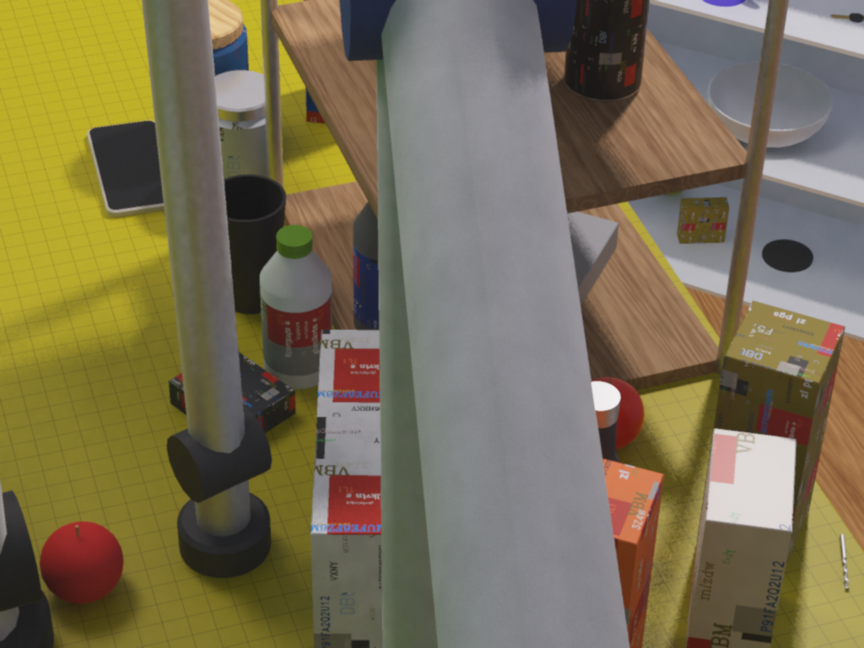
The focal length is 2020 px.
the box @ [348, 494] range from camera	1.44 m
closer: the surface at [353, 570] or the cup @ [251, 233]	the surface at [353, 570]
distant one of the surface at [481, 143], the phone @ [127, 167]	the phone @ [127, 167]
est. distance the surface at [353, 570] to the phone @ [127, 167]	0.69 m
the surface at [436, 262] observed depth	0.87 m
more distant of the surface at [790, 504] / the surface at [357, 88]	the surface at [357, 88]
the surface at [153, 152] z distance from camera	2.01 m
distance camera to the surface at [669, 629]	1.56 m
